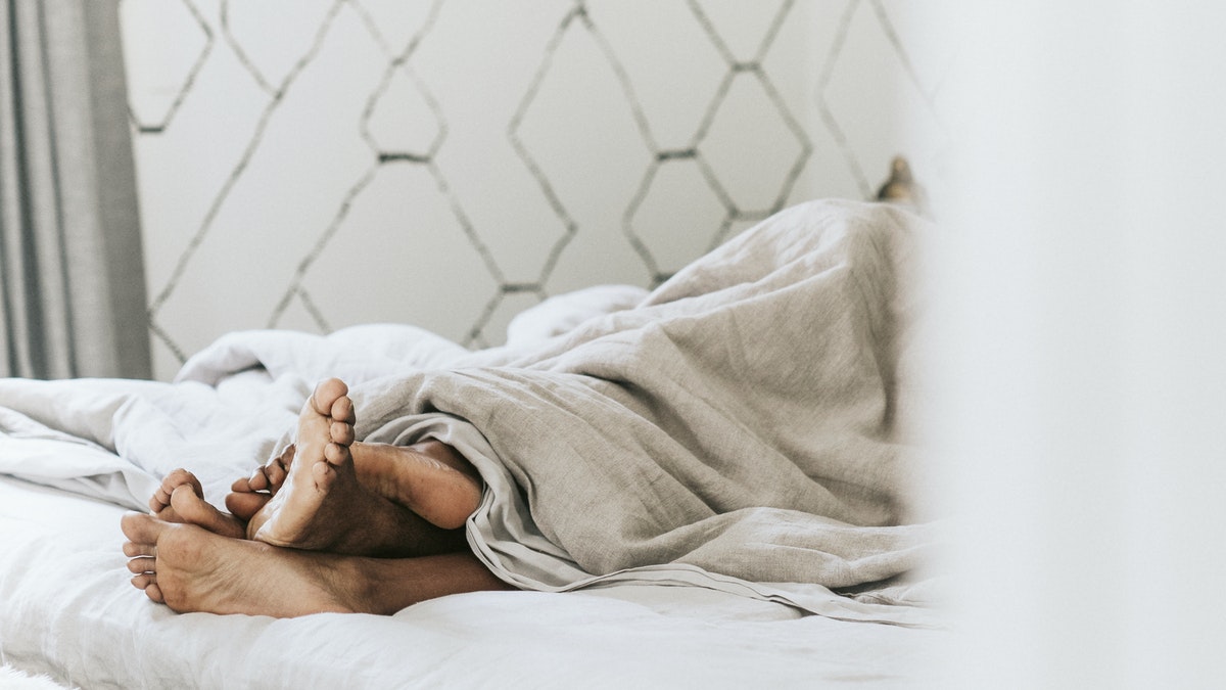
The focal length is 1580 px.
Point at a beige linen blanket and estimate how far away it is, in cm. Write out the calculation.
Pixel: (703, 427)
Edge pixels: (360, 432), (908, 388)
Apparent size = √((908 - 360)² + (432 - 388)²) = 550 px
Real size ≈ 62.0 cm
Depth = focal length · real size / apparent size = 1580 · 62.0 / 550 = 178.1 cm
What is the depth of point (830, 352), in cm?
193.8
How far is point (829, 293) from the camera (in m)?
1.954
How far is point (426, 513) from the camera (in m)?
1.619
